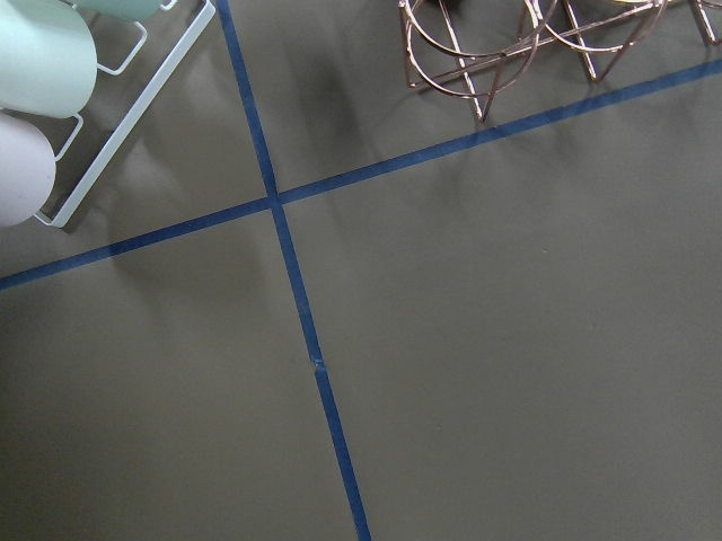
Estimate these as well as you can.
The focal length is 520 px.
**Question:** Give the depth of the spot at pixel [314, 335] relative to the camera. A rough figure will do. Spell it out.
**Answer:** forty-one centimetres

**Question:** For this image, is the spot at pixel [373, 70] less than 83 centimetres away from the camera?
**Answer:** yep

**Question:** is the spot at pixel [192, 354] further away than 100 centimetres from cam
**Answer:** nope

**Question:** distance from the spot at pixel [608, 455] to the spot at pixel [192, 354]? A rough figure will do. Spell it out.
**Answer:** thirty-three centimetres

